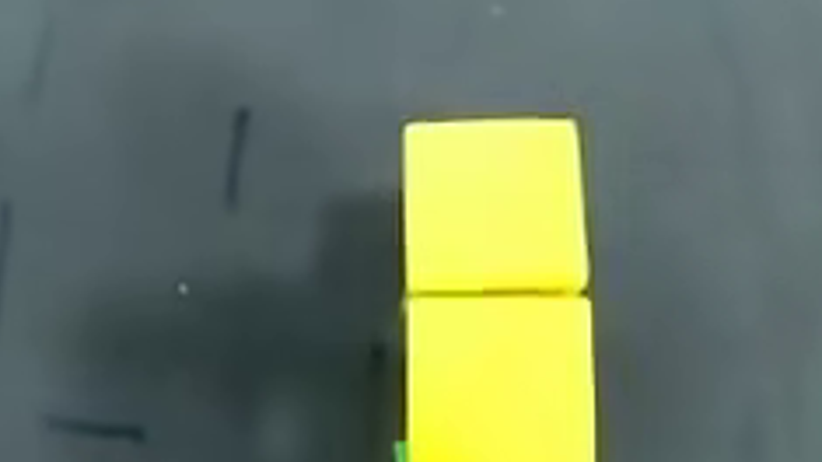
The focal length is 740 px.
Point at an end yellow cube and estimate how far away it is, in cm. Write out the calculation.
Location: (501, 386)
Edges: (407, 390), (592, 390)
Apparent size = 592 − 407 = 185 px
Actual size ≈ 3.0 cm
Depth = focal length × actual size ÷ apparent size = 740 × 3.0 ÷ 185 = 12.0 cm
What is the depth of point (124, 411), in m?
0.205
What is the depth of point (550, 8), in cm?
22.6
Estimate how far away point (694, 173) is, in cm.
21.8
